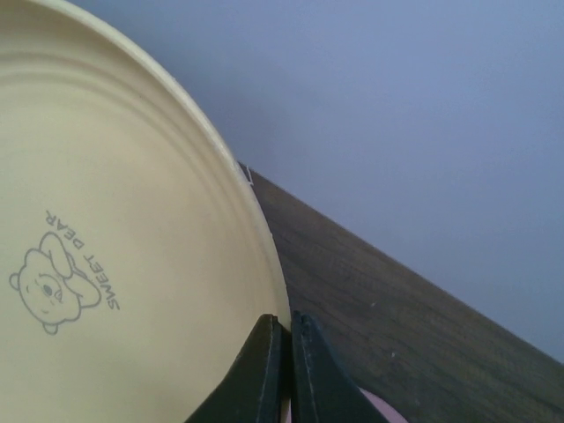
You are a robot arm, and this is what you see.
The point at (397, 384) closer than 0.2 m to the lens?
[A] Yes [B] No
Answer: B
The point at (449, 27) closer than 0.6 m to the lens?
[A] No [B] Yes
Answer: B
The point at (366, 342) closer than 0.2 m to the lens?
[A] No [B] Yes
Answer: A
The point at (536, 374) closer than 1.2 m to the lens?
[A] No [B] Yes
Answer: B
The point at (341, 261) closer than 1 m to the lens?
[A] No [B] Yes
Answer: B
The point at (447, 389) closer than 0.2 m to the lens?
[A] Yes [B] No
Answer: B
